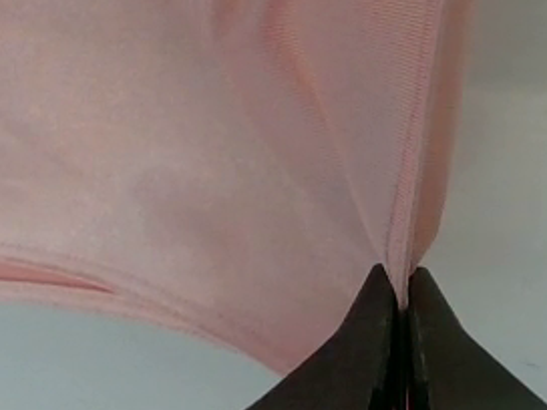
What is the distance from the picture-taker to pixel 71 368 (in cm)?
28.0

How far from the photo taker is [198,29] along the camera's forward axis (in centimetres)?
19.4

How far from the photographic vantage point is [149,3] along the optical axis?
0.196 metres

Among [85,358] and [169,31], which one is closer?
[169,31]

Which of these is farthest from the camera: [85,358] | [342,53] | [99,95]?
[85,358]

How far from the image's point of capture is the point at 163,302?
0.247 meters

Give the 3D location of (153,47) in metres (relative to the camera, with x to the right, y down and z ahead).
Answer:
(-0.029, -0.039, 0.202)

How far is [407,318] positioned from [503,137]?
8.2 centimetres

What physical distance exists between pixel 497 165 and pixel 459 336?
0.091 meters

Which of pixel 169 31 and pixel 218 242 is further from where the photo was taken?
pixel 218 242

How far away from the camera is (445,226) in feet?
0.658

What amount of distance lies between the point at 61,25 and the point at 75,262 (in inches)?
2.95

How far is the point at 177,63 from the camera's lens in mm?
202

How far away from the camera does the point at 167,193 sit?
22.6 centimetres

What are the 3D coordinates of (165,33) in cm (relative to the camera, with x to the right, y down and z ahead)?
(-2.5, -4.2, 19.9)

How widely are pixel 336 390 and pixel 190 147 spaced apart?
0.441 ft

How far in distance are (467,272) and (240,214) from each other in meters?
0.063

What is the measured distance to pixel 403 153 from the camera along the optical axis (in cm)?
19.1

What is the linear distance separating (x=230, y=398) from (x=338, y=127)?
111 mm

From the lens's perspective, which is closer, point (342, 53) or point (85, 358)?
point (342, 53)

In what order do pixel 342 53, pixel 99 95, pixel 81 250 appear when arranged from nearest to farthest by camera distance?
pixel 342 53 → pixel 99 95 → pixel 81 250

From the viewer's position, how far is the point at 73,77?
216 mm

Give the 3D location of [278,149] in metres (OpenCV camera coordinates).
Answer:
(0.002, -0.014, 0.204)
